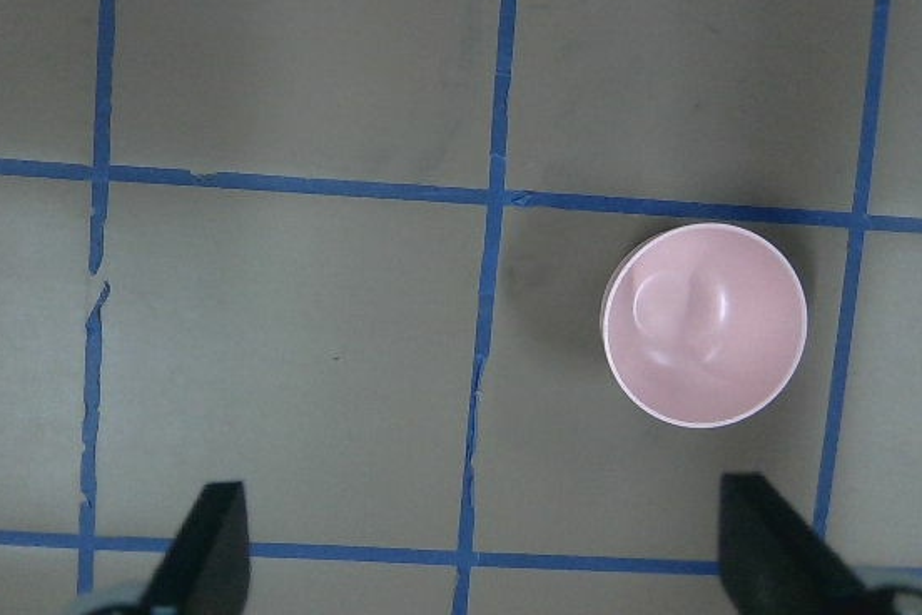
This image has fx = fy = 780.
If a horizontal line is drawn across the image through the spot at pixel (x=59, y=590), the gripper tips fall above it.
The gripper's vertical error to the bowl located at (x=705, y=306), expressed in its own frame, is 3.4 centimeters down.
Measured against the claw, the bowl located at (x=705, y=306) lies right.
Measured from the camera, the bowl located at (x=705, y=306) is 49.4 centimeters away.
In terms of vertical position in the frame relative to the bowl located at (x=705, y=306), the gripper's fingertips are further down.
